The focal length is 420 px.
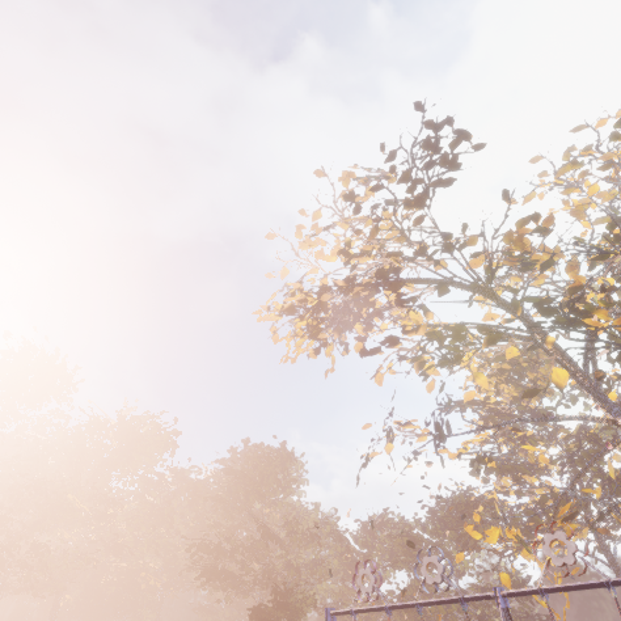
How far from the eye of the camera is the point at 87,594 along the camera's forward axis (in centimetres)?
6891

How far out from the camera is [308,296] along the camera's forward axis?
25898 mm

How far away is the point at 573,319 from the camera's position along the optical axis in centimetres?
1747

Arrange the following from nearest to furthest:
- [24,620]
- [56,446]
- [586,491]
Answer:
[586,491]
[56,446]
[24,620]

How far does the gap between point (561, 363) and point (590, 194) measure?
10588mm

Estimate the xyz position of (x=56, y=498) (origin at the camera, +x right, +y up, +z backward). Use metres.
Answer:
(-30.52, -22.54, -48.00)

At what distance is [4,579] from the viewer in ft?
150

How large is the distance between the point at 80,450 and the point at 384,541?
140 ft

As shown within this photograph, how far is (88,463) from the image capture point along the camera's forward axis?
194 ft

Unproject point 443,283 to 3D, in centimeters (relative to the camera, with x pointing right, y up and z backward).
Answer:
(691, 143, -2285)

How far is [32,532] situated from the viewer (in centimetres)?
4717

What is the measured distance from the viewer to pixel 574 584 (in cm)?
983

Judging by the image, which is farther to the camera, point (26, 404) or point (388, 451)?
point (26, 404)

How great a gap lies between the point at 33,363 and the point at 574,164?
6906 centimetres

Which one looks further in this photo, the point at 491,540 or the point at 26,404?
the point at 26,404

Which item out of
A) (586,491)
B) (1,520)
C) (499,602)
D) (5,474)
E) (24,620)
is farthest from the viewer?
(24,620)

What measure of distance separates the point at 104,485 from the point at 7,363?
22953 mm

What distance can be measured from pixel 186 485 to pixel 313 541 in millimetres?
34181

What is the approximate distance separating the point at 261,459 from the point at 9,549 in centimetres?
2988

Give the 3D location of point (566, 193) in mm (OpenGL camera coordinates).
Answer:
(13304, 6166, -23198)

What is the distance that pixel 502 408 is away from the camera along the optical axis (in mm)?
49032

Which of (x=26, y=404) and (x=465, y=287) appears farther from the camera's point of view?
(x=26, y=404)

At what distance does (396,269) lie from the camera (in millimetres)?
21822
